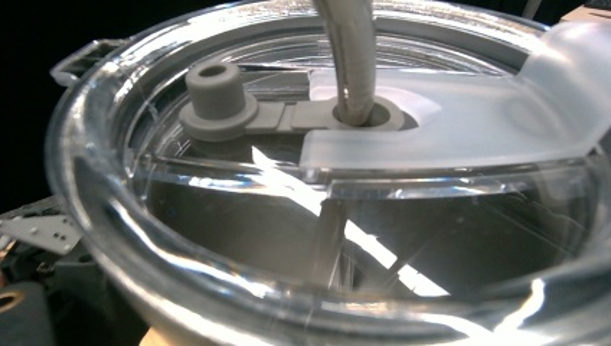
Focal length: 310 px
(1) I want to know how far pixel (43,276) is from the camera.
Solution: It's 0.352 meters away.
